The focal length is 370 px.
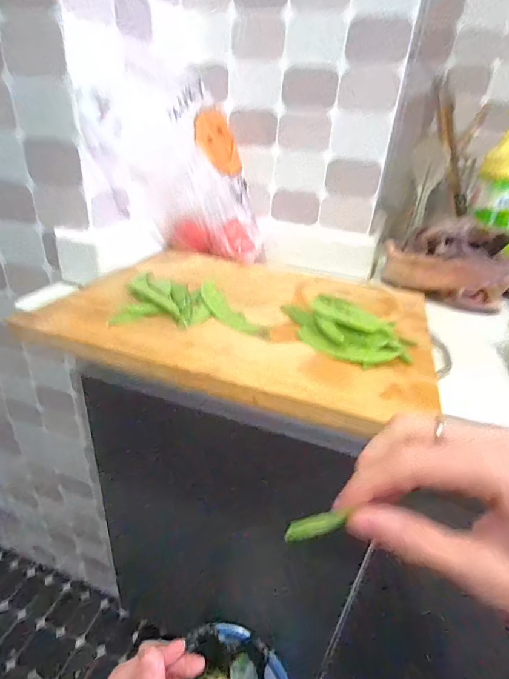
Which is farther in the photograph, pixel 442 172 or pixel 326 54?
pixel 442 172

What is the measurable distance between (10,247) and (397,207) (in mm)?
647

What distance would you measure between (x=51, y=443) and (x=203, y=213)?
1.557ft

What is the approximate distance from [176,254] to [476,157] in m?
0.578

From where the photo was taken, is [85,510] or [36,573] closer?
[85,510]

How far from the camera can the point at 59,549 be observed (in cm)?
82.2

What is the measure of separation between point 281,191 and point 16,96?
331 mm

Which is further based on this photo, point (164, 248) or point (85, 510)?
point (85, 510)

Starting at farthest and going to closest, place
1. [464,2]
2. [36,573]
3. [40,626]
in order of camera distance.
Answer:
[36,573], [40,626], [464,2]

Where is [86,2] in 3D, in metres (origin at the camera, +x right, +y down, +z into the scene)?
(-0.161, -0.321, 0.357)

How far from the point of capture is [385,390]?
0.287 m

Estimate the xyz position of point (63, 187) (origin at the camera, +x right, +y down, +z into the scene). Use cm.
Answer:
(-21.3, -17.0, 41.8)

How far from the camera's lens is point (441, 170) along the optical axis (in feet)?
2.144

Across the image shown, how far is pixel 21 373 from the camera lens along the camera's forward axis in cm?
58.0

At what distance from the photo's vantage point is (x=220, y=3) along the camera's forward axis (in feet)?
1.573

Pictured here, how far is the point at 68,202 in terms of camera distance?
1.390 ft

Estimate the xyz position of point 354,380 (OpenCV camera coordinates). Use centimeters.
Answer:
(8.0, 3.2, 29.7)

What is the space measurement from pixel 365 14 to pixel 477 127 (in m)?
0.362

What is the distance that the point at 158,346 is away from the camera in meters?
0.317

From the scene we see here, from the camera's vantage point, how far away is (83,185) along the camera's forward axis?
40.8 centimetres

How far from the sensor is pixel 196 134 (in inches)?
18.91

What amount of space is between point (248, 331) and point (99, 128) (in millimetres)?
275

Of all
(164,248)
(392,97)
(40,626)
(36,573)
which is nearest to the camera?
(392,97)
